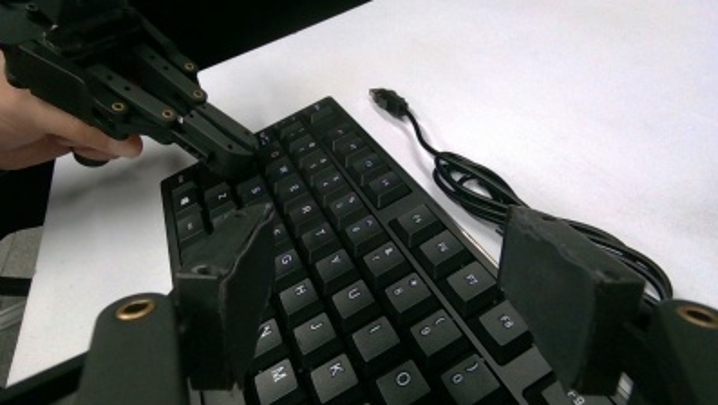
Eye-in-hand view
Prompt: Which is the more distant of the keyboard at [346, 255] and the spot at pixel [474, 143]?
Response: spot at pixel [474, 143]

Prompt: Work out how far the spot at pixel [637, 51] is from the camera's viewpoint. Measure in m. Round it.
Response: 0.26

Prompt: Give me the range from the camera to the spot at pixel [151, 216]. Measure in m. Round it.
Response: 0.25

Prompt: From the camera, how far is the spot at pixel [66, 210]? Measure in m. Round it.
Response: 0.28

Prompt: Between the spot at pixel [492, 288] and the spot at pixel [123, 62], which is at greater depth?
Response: spot at pixel [123, 62]

